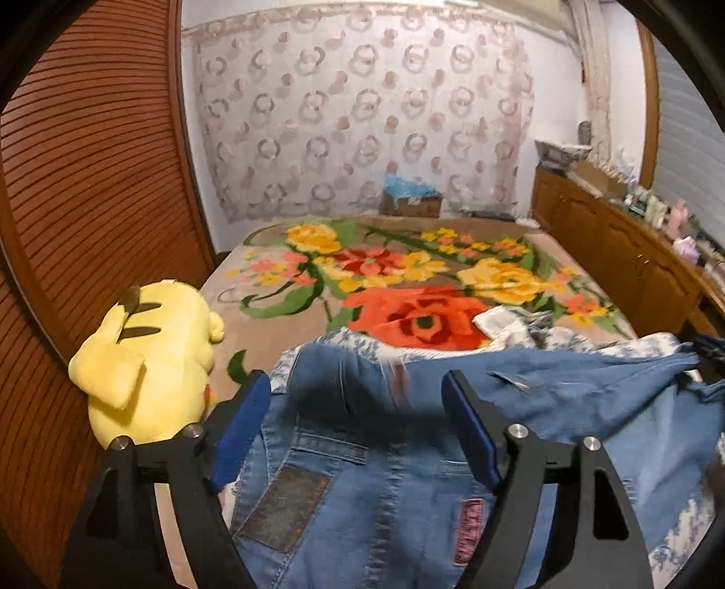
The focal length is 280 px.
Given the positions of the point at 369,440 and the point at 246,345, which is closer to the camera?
the point at 369,440

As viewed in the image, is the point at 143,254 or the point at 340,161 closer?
the point at 143,254

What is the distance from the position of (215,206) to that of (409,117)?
4.899 ft

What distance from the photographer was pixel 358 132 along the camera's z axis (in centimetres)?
152.8

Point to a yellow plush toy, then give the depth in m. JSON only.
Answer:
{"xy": [145, 357], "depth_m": 0.328}

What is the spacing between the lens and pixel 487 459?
0.06 m

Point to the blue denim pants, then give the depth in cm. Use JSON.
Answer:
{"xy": [385, 475], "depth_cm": 17.0}

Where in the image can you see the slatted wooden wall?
[81, 181]

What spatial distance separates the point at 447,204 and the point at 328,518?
78.70 inches

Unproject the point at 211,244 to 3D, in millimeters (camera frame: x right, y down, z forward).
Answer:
(-555, -235, 961)

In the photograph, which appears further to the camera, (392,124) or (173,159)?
(392,124)

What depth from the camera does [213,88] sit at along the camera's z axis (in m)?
1.23

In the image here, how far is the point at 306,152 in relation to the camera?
62.76 inches

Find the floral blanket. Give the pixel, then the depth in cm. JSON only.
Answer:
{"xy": [408, 281], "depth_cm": 85.9}

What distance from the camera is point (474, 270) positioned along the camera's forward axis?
0.91 meters

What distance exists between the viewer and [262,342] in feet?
1.93

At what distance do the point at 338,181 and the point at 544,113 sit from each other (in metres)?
1.67

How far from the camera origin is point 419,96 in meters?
1.38

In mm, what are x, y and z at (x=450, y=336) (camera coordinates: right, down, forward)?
(229, 75, 644)

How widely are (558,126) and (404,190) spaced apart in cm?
141.2

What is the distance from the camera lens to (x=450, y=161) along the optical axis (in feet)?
5.38
